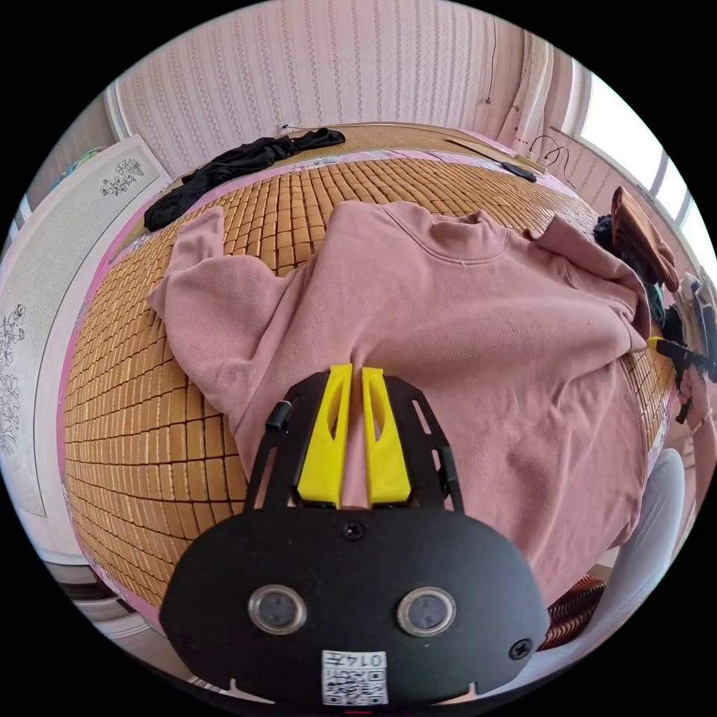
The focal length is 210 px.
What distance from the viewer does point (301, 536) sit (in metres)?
0.04

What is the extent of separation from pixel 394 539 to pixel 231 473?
7.15 inches

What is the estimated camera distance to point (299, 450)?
0.07 m

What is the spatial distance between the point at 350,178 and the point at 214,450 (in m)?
0.56

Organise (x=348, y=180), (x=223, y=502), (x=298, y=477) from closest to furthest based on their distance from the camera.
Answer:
(x=298, y=477) < (x=223, y=502) < (x=348, y=180)

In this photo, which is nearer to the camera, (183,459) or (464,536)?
(464,536)

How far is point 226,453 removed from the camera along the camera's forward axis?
0.540ft

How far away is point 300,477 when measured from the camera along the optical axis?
0.213ft

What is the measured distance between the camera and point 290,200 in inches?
13.00

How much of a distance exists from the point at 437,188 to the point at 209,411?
22.29 inches

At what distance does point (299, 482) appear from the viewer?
0.207 feet

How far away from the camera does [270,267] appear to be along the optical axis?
9.67 inches

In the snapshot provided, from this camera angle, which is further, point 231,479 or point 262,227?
point 262,227

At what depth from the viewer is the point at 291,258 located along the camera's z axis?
25.2cm

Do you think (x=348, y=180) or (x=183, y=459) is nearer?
(x=183, y=459)

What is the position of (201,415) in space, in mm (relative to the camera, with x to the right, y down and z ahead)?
(-168, 53, 179)

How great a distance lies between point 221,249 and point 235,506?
348 mm

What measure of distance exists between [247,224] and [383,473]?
0.44 m

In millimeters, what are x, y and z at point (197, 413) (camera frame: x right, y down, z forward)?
(-174, 51, 180)

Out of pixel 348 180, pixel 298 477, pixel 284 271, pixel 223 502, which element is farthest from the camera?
pixel 348 180

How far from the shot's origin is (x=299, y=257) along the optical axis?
0.25 m

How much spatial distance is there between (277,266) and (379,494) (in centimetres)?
27.9

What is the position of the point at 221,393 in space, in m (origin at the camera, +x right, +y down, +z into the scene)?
(-0.119, 0.024, 0.155)
